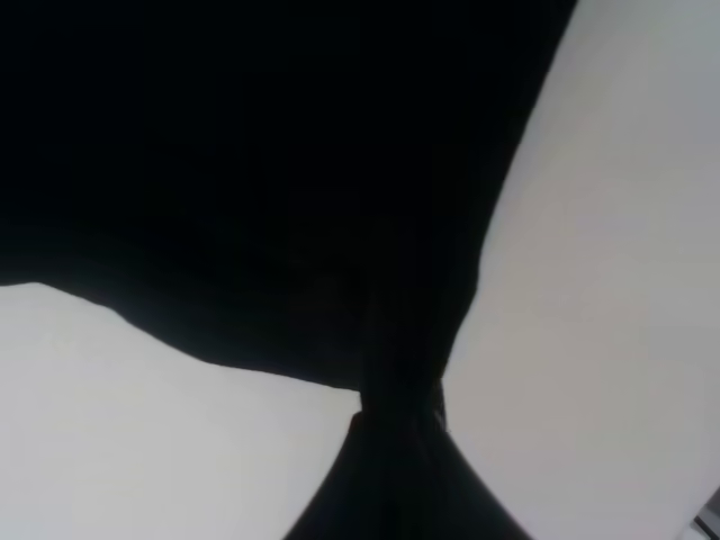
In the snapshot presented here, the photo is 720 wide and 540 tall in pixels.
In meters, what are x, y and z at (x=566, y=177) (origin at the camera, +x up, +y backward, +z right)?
(0.034, -0.243, 0.071)

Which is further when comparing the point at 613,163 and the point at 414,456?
the point at 613,163

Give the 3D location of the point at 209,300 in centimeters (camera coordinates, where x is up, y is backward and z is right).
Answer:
(-0.9, -24.1, -5.5)

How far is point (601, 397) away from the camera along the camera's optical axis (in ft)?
0.99

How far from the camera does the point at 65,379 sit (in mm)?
265

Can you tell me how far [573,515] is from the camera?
33.9cm

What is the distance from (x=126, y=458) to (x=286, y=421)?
0.226 feet

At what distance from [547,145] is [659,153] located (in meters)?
0.04

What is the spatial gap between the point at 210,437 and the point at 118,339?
61 mm

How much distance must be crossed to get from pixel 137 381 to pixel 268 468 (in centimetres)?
7.1

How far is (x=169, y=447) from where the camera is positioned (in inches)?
11.38

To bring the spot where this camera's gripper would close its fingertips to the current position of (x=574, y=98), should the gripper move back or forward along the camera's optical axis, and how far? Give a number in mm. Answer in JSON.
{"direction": "forward", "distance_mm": 102}

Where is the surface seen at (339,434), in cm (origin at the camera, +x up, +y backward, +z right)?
(-7.0, -29.6, -1.2)

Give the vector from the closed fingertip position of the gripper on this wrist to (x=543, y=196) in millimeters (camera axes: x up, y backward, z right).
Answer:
(58, -121, 60)

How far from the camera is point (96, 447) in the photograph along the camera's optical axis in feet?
0.93

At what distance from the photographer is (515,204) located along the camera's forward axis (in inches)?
9.64

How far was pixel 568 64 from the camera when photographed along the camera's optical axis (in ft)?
0.72

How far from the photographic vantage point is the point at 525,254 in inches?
10.12

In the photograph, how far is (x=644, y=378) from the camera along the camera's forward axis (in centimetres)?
29.8

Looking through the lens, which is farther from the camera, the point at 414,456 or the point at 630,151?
the point at 630,151

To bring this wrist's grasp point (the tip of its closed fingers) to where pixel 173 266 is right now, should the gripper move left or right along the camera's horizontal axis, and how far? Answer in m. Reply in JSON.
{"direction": "left", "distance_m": 0.069}

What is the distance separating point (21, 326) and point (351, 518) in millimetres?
206

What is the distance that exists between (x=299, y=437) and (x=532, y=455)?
0.351ft

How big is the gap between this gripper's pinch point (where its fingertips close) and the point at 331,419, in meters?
0.17
